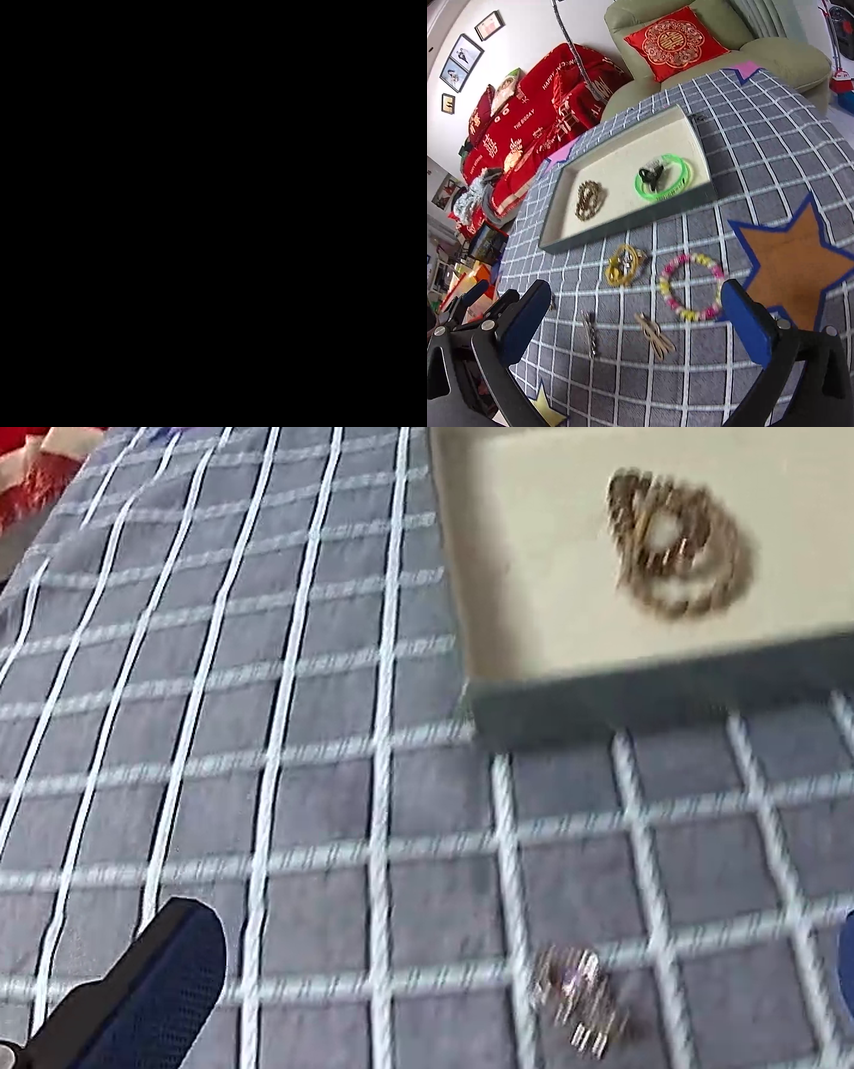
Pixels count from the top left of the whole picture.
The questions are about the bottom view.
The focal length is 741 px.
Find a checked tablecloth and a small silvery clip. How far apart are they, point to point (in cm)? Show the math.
Checked tablecloth: at (308, 711), depth ~ 25.8 cm
Small silvery clip: at (583, 1001), depth ~ 18.3 cm
Gap across the image ~ 12.0 cm
Depth gap = 25.8 - 18.3 = 7.5 cm
Total distance = sqrt(gap across the image**2 + depth gap**2) = sqrt(12.0**2 + 7.5**2) = 14.2 cm
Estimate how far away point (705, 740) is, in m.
0.235
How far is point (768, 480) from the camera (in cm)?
33.0
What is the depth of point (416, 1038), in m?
0.179
